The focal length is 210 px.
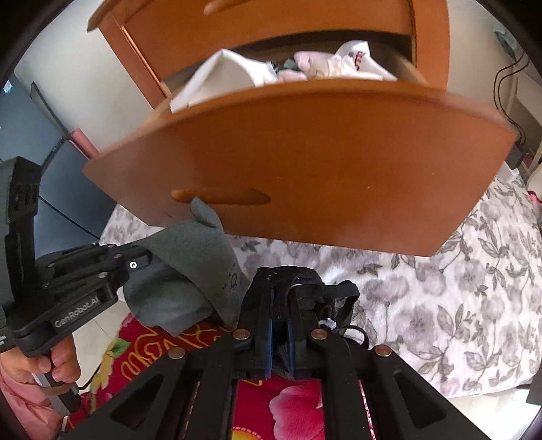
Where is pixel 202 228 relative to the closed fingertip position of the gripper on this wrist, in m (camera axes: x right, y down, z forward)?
(-0.059, -0.044, 0.032)

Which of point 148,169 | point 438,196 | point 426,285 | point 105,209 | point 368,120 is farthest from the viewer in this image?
point 105,209

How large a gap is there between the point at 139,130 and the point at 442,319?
1.336 feet

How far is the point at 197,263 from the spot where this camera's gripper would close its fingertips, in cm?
6.9

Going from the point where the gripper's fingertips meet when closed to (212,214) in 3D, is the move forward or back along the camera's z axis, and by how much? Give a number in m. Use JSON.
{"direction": "forward", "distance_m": 0.041}

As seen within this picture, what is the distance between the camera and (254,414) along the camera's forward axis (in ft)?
0.346

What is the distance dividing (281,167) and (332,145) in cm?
3.3

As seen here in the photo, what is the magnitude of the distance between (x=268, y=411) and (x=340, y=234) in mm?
149

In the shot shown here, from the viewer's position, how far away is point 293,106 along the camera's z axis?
75 millimetres

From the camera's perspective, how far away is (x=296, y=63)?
0.665 feet

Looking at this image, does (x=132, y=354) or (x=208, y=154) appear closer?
(x=208, y=154)

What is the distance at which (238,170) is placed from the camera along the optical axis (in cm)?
12.4

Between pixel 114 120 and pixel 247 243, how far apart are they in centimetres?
115.7

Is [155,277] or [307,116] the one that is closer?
[307,116]

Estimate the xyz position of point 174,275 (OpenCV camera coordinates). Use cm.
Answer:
(-8.3, 3.1, 15.8)

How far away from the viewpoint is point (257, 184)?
0.437ft

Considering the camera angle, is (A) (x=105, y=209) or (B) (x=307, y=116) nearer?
(B) (x=307, y=116)

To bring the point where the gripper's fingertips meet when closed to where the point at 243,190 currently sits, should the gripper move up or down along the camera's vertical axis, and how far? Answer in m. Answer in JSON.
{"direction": "up", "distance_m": 0.070}

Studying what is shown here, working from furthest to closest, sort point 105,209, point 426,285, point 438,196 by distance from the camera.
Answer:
1. point 105,209
2. point 426,285
3. point 438,196

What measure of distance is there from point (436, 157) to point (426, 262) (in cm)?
25.5

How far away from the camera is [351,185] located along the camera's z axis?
0.111m

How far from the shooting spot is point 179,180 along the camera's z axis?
0.150 m

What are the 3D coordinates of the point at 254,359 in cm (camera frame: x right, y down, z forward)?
(-0.8, 4.8, 7.2)

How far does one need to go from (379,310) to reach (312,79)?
0.925 ft

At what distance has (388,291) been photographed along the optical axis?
0.851 feet

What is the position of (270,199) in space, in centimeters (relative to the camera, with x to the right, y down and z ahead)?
(-0.3, -2.8, 14.6)

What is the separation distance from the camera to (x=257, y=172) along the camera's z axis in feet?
0.402
